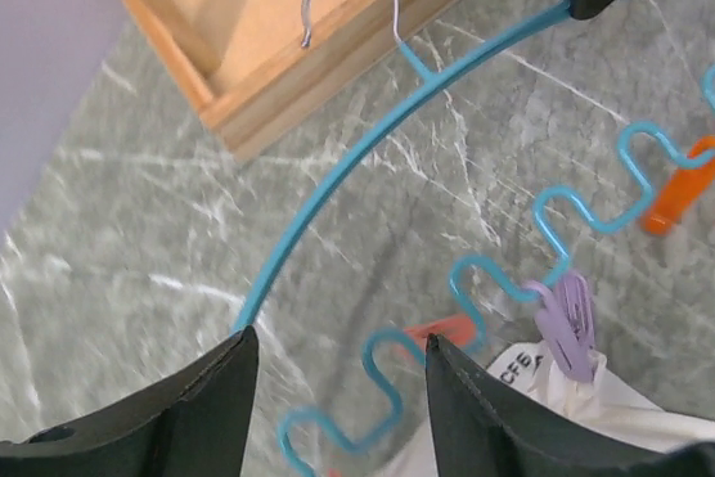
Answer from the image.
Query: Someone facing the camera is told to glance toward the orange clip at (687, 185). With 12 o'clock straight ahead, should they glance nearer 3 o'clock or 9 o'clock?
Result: 9 o'clock
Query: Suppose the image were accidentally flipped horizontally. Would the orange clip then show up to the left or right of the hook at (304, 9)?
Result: left
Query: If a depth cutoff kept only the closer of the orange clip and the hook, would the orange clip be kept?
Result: yes
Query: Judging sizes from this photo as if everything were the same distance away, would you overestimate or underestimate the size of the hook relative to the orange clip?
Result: underestimate
